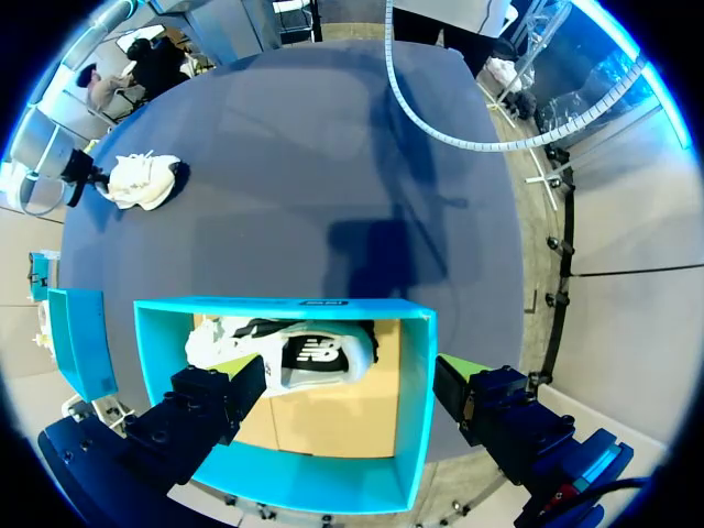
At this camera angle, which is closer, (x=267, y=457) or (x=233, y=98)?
(x=267, y=457)

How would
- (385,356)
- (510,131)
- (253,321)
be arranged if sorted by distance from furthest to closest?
1. (510,131)
2. (385,356)
3. (253,321)

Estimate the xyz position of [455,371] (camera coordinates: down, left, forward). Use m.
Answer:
(0.044, -0.046, 0.087)

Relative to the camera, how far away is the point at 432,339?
197 millimetres

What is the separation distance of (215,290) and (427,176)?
407mm

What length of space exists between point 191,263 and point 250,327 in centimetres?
19.3

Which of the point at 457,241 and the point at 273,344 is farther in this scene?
the point at 457,241

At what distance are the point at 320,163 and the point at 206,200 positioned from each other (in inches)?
8.84

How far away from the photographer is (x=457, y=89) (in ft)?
1.191

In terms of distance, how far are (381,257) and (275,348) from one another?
19.9 centimetres

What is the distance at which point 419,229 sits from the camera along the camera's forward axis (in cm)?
34.6

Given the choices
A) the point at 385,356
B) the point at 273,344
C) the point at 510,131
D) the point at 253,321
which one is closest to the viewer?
the point at 273,344

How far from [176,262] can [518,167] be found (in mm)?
1761

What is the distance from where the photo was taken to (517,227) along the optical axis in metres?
0.342

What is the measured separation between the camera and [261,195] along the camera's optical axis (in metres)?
0.358

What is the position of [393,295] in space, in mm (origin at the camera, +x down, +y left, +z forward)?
(39, -64, 341)

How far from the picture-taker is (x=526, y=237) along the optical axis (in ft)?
3.635

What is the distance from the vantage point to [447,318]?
33.6cm

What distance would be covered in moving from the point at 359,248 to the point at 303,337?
5.99 inches

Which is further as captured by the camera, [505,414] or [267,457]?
[267,457]

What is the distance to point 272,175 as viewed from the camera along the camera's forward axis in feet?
1.179

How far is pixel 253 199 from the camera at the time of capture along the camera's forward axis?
358 mm

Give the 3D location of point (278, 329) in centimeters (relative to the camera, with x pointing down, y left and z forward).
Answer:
(7.3, 8.7, 26.8)
